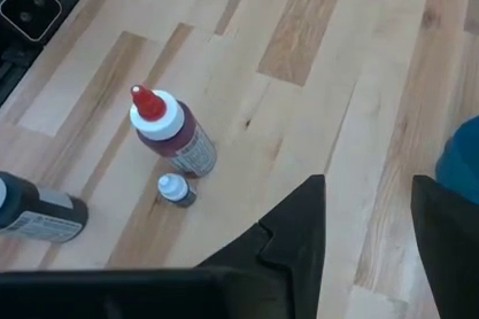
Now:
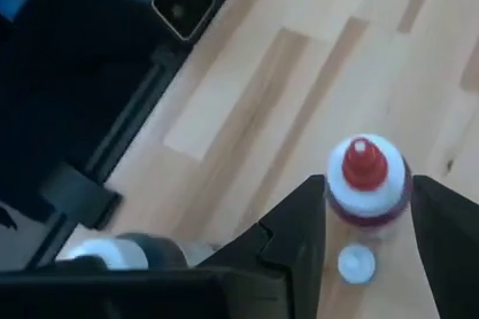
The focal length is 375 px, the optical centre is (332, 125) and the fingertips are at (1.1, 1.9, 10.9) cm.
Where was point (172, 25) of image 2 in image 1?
[21, 29]
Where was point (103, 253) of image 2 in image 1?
out of view
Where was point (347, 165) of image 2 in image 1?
[138, 104]
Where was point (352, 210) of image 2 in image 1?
[149, 136]
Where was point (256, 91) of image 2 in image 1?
[102, 80]
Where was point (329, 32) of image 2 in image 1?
[161, 35]
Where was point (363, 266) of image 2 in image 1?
[178, 188]
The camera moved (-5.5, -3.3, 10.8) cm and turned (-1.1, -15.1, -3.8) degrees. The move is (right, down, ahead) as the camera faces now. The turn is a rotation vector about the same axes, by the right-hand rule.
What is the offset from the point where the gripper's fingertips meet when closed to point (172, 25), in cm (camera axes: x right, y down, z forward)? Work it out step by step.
In image 1: (21, 29)
Lens distortion: small
Without the rotation = (21, 29) rotated by (1.1, 15.1, 3.8) degrees = (165, 22)
Disparity in x = 165 - 172 = -7 px, too small to triangulate
Depth by eye: about 24.8 cm
Right of the camera = (x - centre x) * depth / focal length = (172 - 332) * 24.8 / 375 = -10.6 cm
Down from the camera = (y - centre y) * depth / focal length = (25 - 125) * 24.8 / 375 = -6.6 cm
From the fingertips = (right, down, depth) - fingertips = (-10.6, -6.6, 24.8) - (1.1, 1.9, 10.9) = (-11.7, -8.5, 13.9) cm
Between the fingers? no
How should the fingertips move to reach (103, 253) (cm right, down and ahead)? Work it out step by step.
In image 1: out of view, so can't triangulate
Depth by eye: about 13.0 cm
Right of the camera = (x - centre x) * depth / focal length = (103 - 332) * 13.0 / 375 = -7.9 cm
Down from the camera = (y - centre y) * depth / focal length = (253 - 125) * 13.0 / 375 = 4.4 cm
From the fingertips = (right, down, depth) - fingertips = (-7.9, 4.4, 13.0) - (1.1, 1.9, 10.9) = (-9.0, 2.5, 2.1) cm
Between the fingers? no
